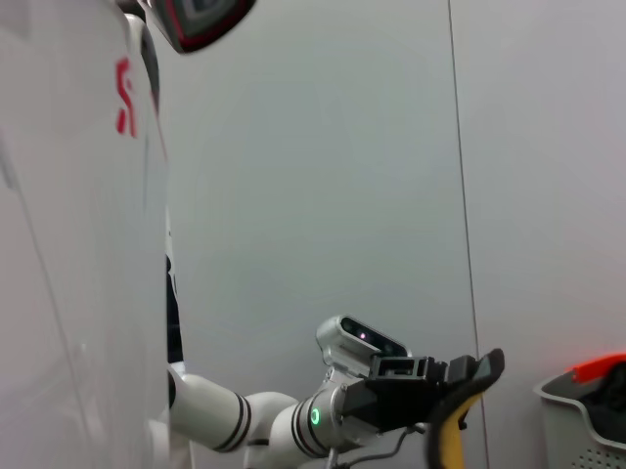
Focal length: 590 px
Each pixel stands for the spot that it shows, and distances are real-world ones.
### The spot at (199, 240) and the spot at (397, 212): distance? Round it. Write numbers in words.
twenty-seven centimetres

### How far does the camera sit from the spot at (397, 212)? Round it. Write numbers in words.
eighty-two centimetres

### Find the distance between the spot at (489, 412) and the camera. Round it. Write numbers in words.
eighty-five centimetres

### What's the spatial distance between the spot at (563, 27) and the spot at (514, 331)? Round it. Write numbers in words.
forty-two centimetres

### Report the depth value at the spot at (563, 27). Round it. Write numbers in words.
eighty-one centimetres

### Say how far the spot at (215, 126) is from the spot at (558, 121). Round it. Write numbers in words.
forty-seven centimetres

